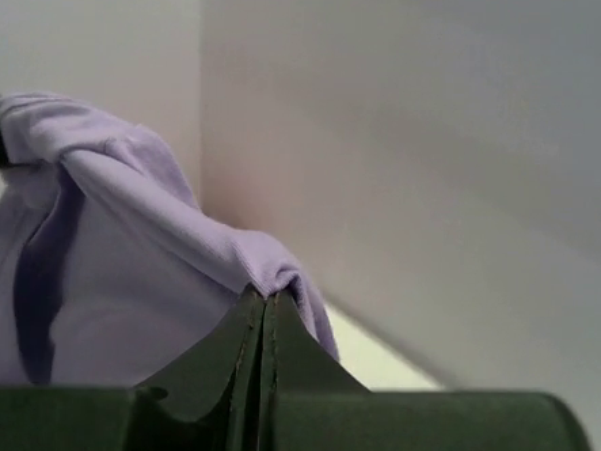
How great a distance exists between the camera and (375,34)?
0.707 meters

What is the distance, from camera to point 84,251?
23.8 centimetres

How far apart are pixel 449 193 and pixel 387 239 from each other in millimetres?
140

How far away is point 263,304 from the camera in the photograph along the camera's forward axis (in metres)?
0.125

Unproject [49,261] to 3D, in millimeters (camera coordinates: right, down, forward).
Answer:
(-124, 18, 258)

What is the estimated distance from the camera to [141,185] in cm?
19.8

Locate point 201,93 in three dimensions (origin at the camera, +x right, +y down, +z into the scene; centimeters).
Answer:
(-19.0, -25.4, 102.1)

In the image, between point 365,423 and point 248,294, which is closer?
point 365,423

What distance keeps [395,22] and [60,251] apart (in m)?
0.556

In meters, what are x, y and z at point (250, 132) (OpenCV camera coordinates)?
(-0.091, -0.167, 0.959)

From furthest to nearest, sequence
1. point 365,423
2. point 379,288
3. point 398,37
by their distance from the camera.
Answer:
point 379,288 → point 398,37 → point 365,423

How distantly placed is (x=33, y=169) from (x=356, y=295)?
696mm

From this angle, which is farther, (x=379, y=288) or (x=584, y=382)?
(x=379, y=288)

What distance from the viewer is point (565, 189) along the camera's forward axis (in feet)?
1.968

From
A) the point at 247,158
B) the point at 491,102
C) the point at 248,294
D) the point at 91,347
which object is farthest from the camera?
the point at 247,158

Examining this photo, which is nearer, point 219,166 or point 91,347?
point 91,347

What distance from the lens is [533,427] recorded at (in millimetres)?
33

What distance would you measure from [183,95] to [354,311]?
0.506 meters

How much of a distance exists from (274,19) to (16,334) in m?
0.681

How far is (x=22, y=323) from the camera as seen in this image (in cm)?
26.3

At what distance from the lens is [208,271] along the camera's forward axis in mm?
165

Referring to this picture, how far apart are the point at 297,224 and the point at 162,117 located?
1.051 ft

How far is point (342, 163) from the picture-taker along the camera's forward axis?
82.7 centimetres
